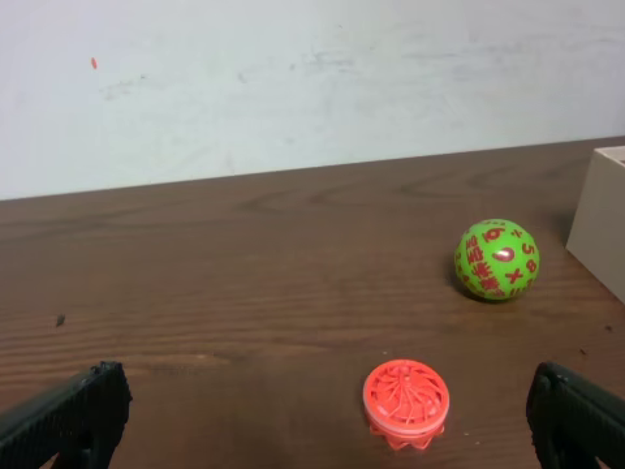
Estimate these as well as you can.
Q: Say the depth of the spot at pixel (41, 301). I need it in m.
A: Around 0.400 m.
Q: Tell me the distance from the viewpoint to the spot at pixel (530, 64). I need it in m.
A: Around 0.553 m.
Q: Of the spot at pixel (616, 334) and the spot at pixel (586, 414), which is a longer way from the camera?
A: The spot at pixel (616, 334).
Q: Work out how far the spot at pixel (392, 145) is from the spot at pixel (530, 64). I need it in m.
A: Around 0.208 m.
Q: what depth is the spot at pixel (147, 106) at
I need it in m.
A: Around 0.539 m.
